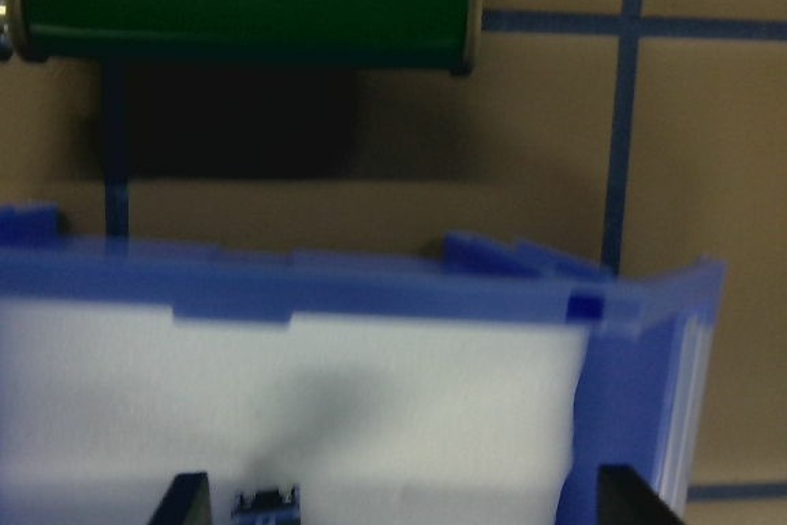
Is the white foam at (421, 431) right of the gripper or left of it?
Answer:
Right.
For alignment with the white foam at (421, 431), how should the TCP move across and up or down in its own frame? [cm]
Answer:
1.9cm right, 3.7cm down.
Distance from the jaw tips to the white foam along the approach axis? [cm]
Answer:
About 12.5cm.
